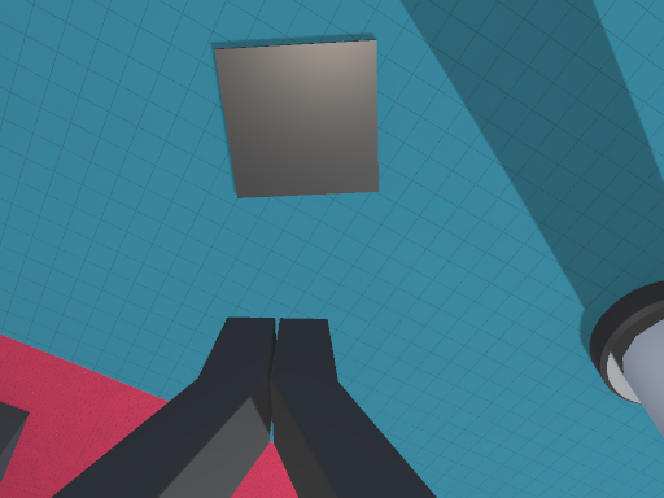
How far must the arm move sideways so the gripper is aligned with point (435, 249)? Right: 72 mm.
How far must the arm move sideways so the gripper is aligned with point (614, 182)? Right: 168 mm.
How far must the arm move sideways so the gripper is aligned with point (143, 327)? Left: 117 mm.
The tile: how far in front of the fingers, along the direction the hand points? 194 mm.
